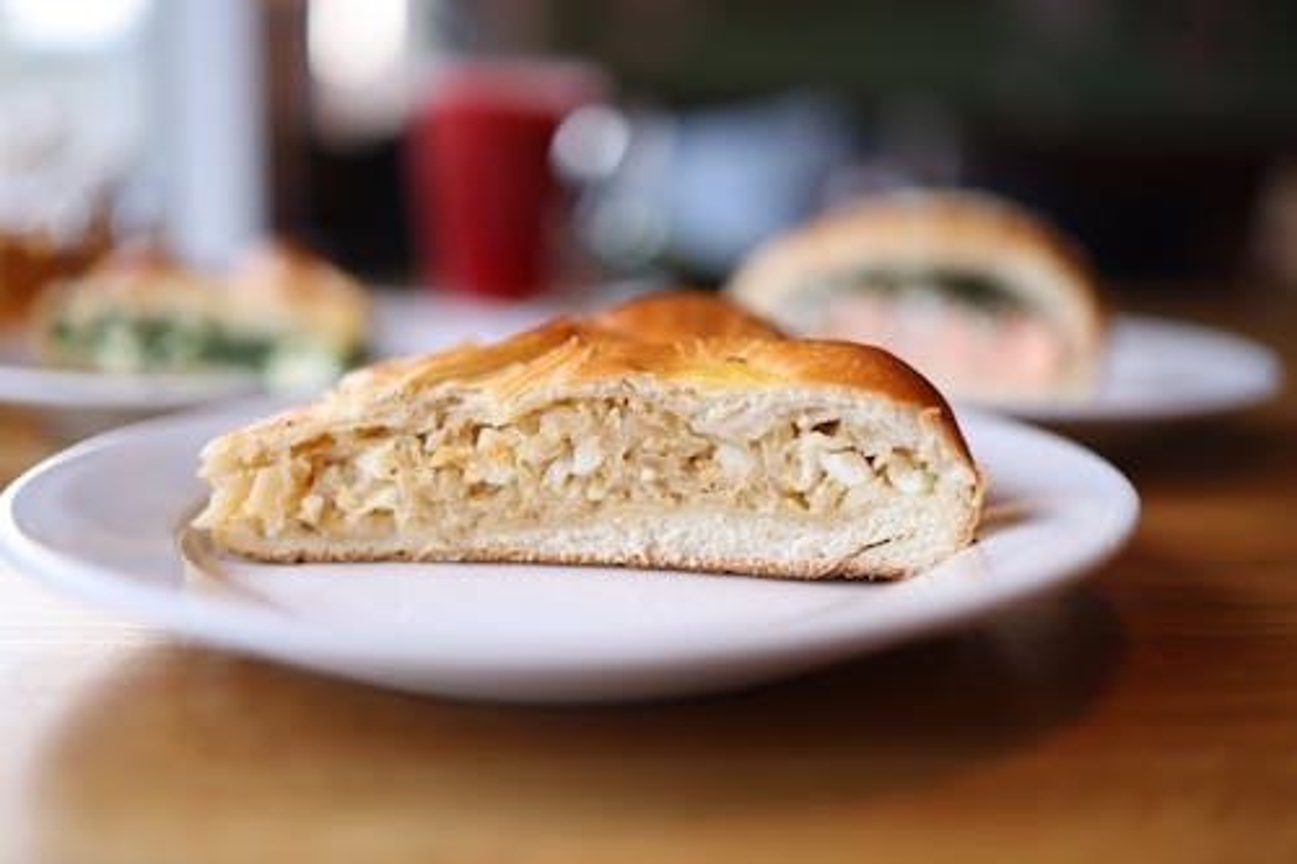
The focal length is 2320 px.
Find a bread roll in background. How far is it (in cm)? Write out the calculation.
Position in the image: (940, 291)
Edge pixels: (750, 255), (1101, 325)
Size in the image = sqrt((1101 - 750)^2 + (325 - 255)^2) = 358 px
Physical size ≈ 10.8 cm
Distance = focal length * physical size / size in the image = 2320 * 10.8 / 358 = 70.0 cm
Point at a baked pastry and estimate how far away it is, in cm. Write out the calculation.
Position in the image: (608, 455)
Edge pixels: (203, 463), (966, 455)
Size in the image = sqrt((966 - 203)^2 + (463 - 455)^2) = 763 px
Physical size ≈ 15.3 cm
Distance = focal length * physical size / size in the image = 2320 * 15.3 / 763 = 46.5 cm
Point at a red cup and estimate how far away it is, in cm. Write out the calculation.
Position in the image: (491, 172)
Edge pixels: (468, 291), (514, 60)
Size in the image = sqrt((514 - 468)^2 + (291 - 60)^2) = 236 px
Physical size ≈ 9.0 cm
Distance = focal length * physical size / size in the image = 2320 * 9.0 / 236 = 88.5 cm
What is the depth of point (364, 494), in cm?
46.8
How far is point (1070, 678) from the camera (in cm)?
42.6
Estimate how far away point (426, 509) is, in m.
0.47
